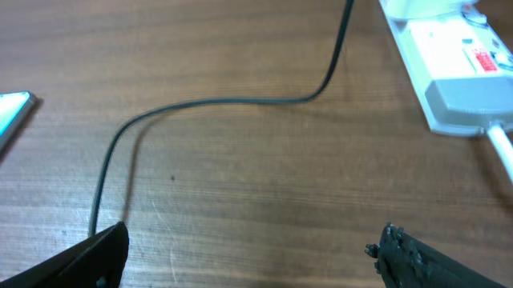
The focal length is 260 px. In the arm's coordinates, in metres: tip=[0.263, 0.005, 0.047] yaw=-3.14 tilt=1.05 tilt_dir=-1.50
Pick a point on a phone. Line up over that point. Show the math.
Phone: pixel (18, 102)
Spot straight below the gripper: (266, 269)
Offset right in the picture ≈ -0.245 m
Offset up in the picture ≈ 0.153 m
Picture right, in the arm's axes = (cos(yaw), sin(yaw)) = (cos(-3.14), sin(-3.14)) = (-1.000, -0.002)
Picture up, in the arm's axes = (-sin(yaw), cos(yaw)) = (0.002, -1.000)
Move = offset right * picture right + offset up * picture up = -0.245 * (-1.000, -0.002) + 0.153 * (0.002, -1.000) = (0.245, -0.153) m
New position = tip + move = (0.263, 0.005) + (0.245, -0.153) = (0.508, -0.148) m
Length of the move = sqrt(0.245^2 + (-0.153)^2) = 0.289 m
Lined up before moving (within 0.02 m)? 0.289 >= 0.02, so no
